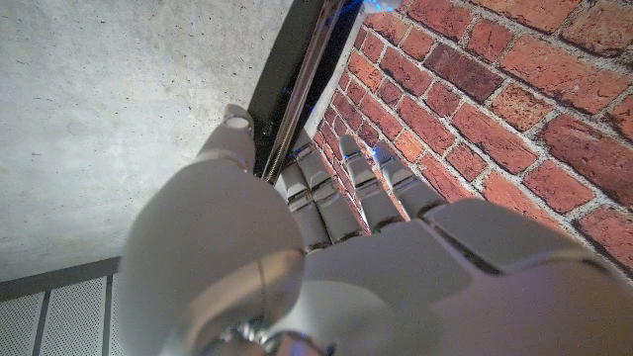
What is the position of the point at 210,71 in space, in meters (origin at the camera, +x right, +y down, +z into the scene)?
(-0.318, -0.324, 0.693)

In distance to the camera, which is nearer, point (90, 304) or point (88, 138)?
point (88, 138)

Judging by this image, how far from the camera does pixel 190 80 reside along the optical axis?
0.682 meters

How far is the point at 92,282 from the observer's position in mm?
961

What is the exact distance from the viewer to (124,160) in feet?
2.475

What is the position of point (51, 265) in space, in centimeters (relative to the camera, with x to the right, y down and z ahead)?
(-106.4, 30.8, 90.6)

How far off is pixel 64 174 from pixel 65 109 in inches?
8.76

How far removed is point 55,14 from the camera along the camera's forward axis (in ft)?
1.570

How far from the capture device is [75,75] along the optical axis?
556 millimetres

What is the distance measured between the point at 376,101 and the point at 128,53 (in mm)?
706

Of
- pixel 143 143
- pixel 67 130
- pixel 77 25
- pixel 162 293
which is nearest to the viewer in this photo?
pixel 162 293

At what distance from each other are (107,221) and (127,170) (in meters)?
0.267

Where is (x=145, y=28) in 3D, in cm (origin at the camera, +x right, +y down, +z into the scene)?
(-41.8, -36.1, 55.7)

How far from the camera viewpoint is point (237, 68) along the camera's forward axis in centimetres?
72.5

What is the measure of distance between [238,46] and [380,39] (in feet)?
1.449

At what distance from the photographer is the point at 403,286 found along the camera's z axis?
56 millimetres

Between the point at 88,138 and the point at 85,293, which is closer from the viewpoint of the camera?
the point at 88,138

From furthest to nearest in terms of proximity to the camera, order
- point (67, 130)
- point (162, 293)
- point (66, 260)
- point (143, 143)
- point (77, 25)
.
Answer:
point (66, 260) → point (143, 143) → point (67, 130) → point (77, 25) → point (162, 293)

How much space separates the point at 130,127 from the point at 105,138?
0.078 m

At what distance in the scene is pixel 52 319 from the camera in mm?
864

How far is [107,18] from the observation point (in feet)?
1.696

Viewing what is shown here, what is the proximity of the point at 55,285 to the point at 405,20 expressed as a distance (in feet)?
5.162

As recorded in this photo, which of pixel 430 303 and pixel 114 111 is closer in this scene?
pixel 430 303
